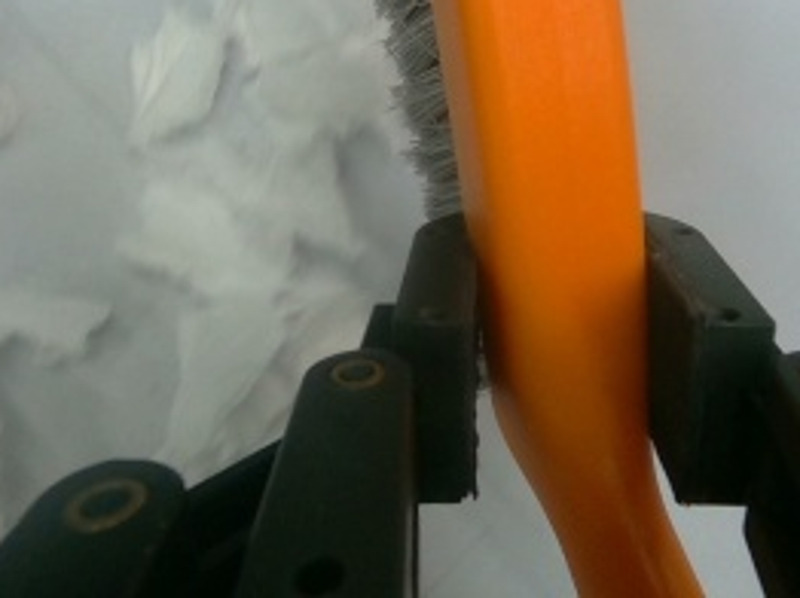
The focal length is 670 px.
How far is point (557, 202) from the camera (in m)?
0.084
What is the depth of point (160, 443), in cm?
17.9
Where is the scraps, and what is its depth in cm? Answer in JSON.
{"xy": [196, 172], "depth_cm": 19.0}
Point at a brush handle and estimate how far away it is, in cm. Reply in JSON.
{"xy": [551, 172], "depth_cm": 8.3}
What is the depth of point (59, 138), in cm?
19.5
